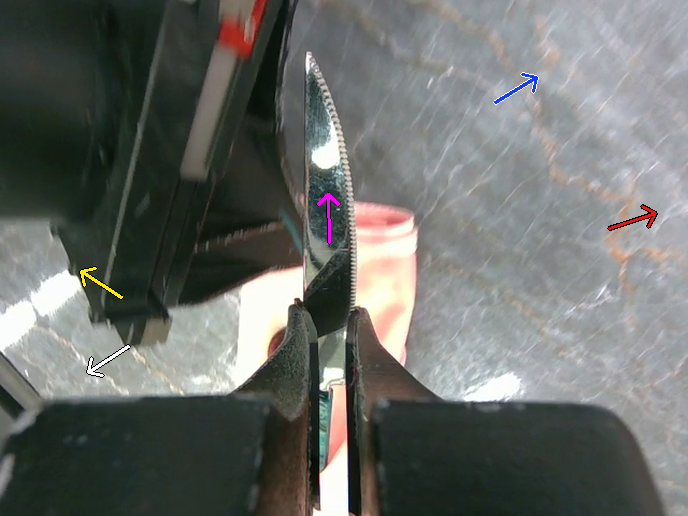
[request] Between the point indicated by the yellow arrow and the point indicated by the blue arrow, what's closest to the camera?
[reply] point indicated by the yellow arrow
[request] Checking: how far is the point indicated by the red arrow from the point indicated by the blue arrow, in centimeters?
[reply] 8.3
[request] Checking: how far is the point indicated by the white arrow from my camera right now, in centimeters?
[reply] 22.9
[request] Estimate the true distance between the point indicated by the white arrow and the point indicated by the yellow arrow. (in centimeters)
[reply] 15.3
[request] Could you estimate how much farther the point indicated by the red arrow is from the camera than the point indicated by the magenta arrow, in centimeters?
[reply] 5.9
